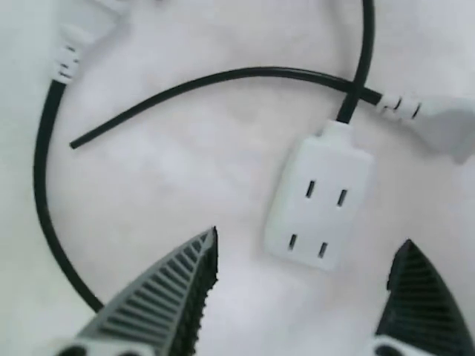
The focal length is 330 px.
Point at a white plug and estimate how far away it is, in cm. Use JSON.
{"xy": [320, 194], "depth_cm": 14.1}
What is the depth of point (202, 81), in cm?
13.6
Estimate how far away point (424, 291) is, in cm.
9.1
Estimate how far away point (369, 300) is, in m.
0.16
